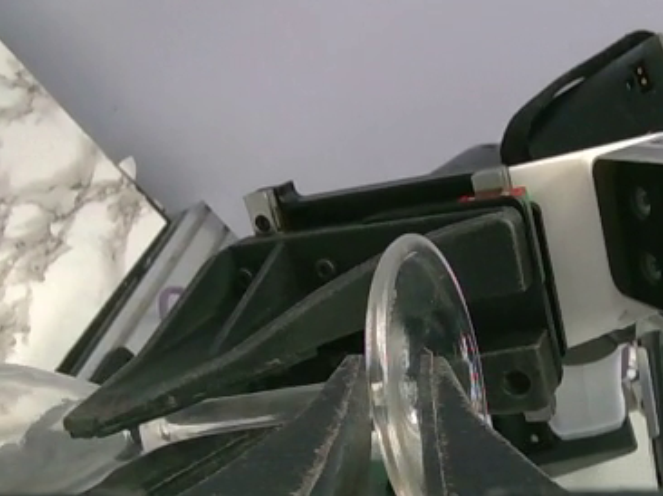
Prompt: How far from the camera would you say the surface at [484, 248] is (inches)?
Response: About 7.2 inches.

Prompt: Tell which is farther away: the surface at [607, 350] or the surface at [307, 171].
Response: The surface at [307, 171].

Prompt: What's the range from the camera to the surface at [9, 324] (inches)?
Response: About 21.5 inches.

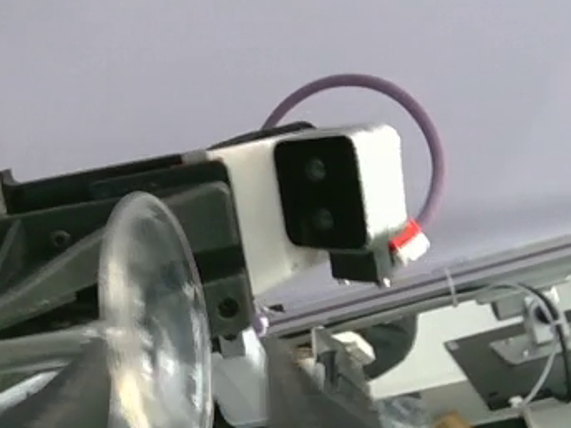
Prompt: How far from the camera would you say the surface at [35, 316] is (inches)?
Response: About 7.2 inches.

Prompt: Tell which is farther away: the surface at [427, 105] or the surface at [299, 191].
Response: The surface at [427, 105].

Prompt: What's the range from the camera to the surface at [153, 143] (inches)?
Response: About 27.2 inches.

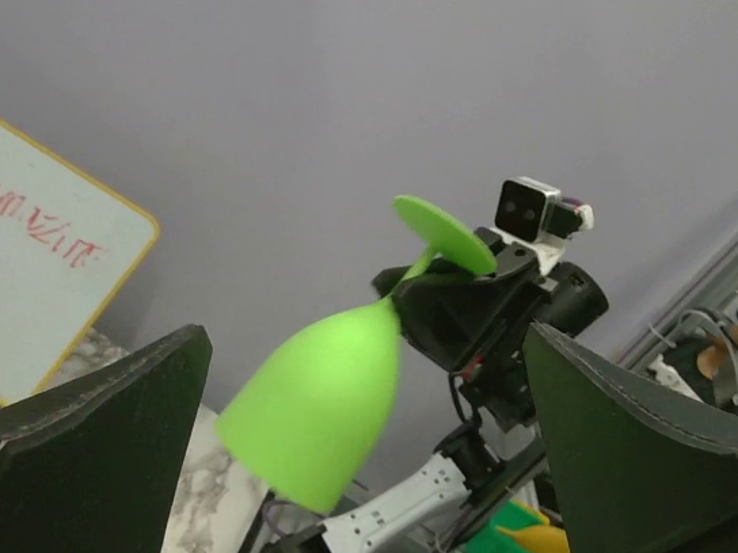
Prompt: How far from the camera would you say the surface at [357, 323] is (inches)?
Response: About 11.6 inches.

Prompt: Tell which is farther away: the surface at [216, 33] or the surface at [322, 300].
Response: The surface at [322, 300].

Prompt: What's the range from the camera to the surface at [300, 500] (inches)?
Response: About 10.6 inches.

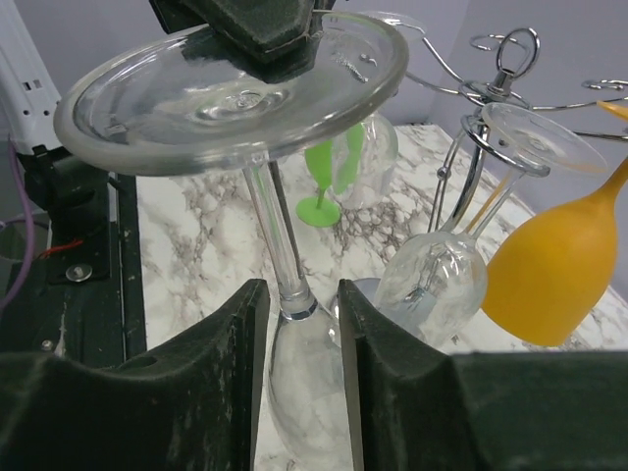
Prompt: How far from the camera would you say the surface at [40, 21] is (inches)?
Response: About 23.4 inches.

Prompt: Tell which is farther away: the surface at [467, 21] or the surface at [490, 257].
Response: The surface at [467, 21].

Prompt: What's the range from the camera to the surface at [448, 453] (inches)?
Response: About 1.5 inches.

